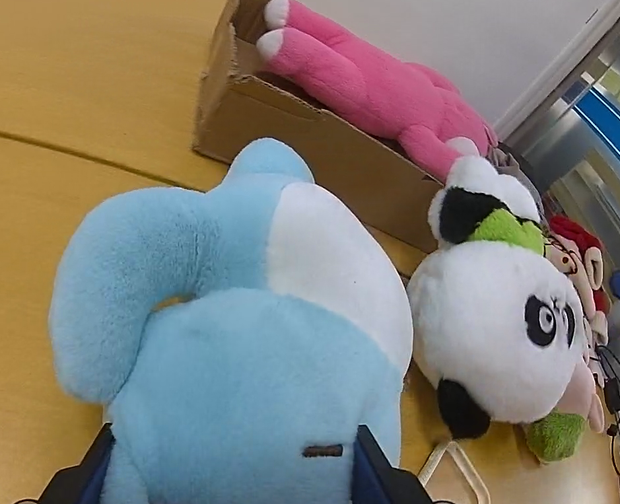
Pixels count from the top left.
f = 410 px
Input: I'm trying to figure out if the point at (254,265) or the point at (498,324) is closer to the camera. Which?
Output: the point at (254,265)
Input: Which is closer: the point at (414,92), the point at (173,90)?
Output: the point at (173,90)
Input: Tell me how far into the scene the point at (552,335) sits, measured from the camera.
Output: ~22.3 centimetres
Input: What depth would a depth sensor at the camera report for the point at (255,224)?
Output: ~11.6 centimetres
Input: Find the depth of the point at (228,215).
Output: ~11.6 centimetres
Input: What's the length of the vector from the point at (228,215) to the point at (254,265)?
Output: ~1.7 centimetres
